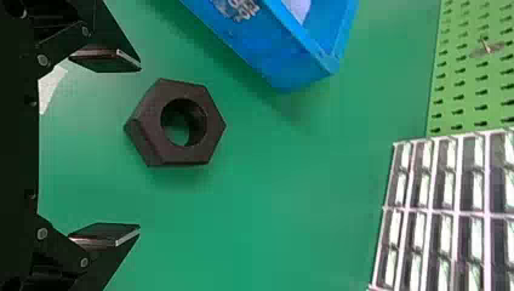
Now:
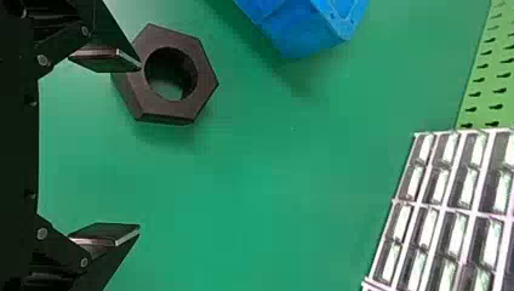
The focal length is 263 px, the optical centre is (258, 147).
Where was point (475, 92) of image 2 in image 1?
[438, 100]
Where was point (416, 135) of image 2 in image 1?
[395, 144]
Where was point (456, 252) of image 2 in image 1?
[447, 251]
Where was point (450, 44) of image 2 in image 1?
[411, 59]
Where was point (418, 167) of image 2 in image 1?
[402, 175]
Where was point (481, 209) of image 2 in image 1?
[462, 208]
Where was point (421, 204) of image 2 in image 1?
[409, 209]
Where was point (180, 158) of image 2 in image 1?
[192, 197]
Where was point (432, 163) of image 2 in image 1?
[413, 169]
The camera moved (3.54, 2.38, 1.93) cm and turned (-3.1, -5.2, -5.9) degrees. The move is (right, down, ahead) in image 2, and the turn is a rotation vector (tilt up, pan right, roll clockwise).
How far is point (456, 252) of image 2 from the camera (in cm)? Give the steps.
Match in image 1: (447, 251)
Lens distortion: small
Without the rotation = (447, 251) rotated by (3.1, 5.2, 5.9) degrees = (469, 262)
Disparity in x = 469 - 456 = 13 px
Pixels from centre = 469 - 258 = 211 px
Depth = (focal length * move right - pixels from centre * move ahead) / disparity = (263 * 3.54 - 211 * 1.93) / 13 = (931.02 - 407.23) / 13 = 523.79 / 13 = 40.3 cm
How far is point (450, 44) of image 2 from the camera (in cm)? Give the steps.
Match in image 1: (411, 59)
Lens distortion: small
Without the rotation = (411, 59) rotated by (3.1, 5.2, 5.9) degrees = (458, 56)
Disparity in y = 56 - 44 = 12 px
Pixels from centre = 56 - 147 = -91 px
Depth = (focal length * move down - pixels from centre * move ahead) / disparity = (263 * 2.38 - (-91) * 1.93) / 12 = (625.94 - (-175.63)) / 12 = 801.57 / 12 = 66.8 cm
